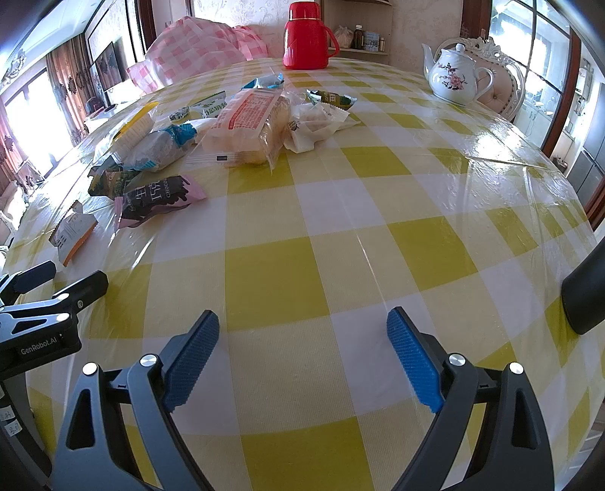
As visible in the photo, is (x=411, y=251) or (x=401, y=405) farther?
(x=411, y=251)

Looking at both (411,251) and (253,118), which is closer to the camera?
(411,251)

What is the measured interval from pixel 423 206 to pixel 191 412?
21.1 centimetres

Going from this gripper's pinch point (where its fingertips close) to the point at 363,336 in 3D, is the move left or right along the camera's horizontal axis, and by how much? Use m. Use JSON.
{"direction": "right", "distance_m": 0.030}

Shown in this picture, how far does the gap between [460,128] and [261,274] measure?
0.399m

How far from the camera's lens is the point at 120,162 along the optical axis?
19.0cm

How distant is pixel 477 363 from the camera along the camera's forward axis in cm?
9.6

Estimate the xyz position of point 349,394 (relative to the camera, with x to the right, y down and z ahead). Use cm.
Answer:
(2.2, 6.9, 9.5)

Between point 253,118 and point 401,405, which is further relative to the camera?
point 253,118

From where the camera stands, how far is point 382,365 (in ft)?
0.336

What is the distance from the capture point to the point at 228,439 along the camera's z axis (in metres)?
0.080

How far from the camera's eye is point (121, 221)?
0.142 metres

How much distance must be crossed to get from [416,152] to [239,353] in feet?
0.831

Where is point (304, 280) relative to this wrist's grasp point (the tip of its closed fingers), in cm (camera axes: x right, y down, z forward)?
(-0.1, -1.9, 0.3)

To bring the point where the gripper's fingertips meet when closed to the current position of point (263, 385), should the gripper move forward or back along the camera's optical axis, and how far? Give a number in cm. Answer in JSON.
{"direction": "back", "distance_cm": 3.1}

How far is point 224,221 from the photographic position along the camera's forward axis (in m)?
0.161

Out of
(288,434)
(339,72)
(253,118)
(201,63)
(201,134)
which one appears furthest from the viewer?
(201,63)

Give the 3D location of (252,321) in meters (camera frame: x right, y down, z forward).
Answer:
(-0.027, 0.038, 0.117)

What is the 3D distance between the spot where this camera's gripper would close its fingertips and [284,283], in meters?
0.021

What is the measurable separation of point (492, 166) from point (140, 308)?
1.325ft

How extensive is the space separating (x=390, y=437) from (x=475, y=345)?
74 millimetres

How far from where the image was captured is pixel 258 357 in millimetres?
106

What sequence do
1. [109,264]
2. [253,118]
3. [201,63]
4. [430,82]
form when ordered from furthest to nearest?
[201,63]
[430,82]
[253,118]
[109,264]

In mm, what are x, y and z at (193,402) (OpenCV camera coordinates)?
(-56, 77, 90)

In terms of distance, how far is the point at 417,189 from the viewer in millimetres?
182

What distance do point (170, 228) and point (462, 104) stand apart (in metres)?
0.625

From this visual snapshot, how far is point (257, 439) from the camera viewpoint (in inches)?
3.19
